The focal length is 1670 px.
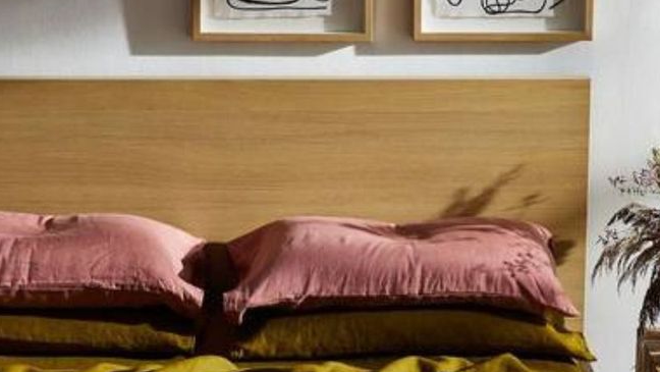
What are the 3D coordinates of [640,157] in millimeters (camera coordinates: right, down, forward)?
(732, -67, 3929)

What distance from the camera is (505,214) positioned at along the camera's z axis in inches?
152

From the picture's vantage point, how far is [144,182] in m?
3.86

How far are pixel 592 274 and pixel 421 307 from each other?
0.64 meters

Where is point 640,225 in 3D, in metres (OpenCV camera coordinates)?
(0.69, 0.09, 3.68)

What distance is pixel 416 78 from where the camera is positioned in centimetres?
384

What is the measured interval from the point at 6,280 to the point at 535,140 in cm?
124

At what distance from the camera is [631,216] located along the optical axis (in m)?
3.68

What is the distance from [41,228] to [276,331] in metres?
0.62

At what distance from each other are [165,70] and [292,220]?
50cm

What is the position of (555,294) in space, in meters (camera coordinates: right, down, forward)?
(0.47, 0.22, 3.47)

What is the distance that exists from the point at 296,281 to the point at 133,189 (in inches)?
23.1

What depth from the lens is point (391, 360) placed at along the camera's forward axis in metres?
3.41

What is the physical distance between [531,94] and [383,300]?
0.68m

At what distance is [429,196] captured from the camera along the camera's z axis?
152 inches

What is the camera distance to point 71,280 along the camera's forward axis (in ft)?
11.4

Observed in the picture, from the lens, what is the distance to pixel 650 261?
12.2 feet

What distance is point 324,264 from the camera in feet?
11.4
